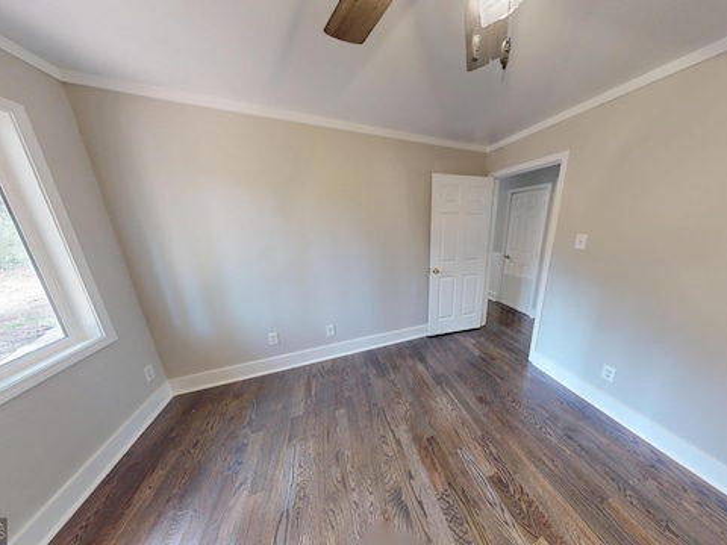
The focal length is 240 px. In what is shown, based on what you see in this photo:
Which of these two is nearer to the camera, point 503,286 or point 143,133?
point 143,133

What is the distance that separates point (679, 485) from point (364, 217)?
9.36 ft

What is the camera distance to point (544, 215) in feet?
8.87

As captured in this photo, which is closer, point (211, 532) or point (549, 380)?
point (211, 532)

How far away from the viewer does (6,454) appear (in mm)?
1420

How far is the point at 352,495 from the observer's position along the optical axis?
1.34 metres

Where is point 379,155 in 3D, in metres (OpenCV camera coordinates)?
(0.27, -1.14, 2.36)

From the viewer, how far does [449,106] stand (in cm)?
181

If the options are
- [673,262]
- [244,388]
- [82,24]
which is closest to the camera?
[673,262]

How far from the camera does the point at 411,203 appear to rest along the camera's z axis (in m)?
2.52

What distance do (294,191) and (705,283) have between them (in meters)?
2.87

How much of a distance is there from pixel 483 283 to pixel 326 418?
2163 mm

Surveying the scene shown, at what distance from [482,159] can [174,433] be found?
3696mm

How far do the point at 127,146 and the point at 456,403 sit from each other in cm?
297

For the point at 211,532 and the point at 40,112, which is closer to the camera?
the point at 211,532

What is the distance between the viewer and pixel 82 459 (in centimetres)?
172

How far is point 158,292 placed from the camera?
2274mm

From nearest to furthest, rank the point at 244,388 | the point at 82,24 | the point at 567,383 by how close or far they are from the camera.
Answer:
the point at 82,24 < the point at 567,383 < the point at 244,388

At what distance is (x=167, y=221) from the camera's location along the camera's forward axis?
7.13ft

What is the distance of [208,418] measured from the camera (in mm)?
2116

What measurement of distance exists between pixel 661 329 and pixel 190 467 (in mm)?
3060

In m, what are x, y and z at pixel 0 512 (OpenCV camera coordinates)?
(-1.41, 0.99, 1.38)

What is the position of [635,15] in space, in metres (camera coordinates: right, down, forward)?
(1.29, -1.20, 0.85)
